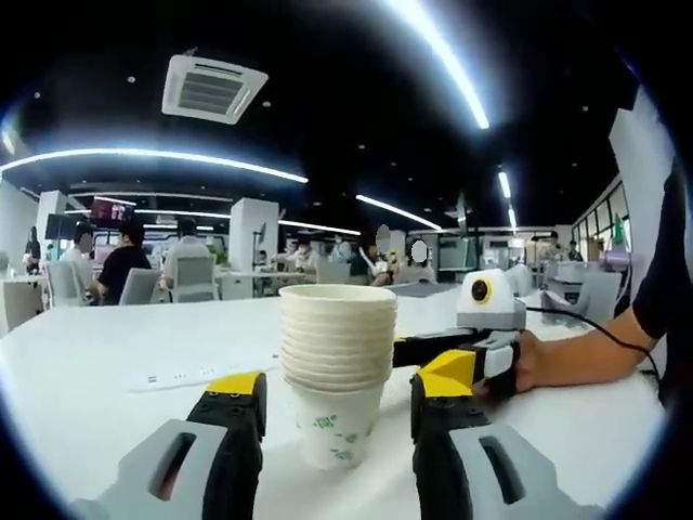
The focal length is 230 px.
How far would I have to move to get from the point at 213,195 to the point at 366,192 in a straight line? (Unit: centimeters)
386.6 centimeters

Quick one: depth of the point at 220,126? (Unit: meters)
2.262 meters

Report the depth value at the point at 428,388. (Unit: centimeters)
9.0 centimeters

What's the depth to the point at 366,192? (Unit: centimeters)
490.3 centimeters

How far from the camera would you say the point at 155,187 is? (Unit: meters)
3.883 meters

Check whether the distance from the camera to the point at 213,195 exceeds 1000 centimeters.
no

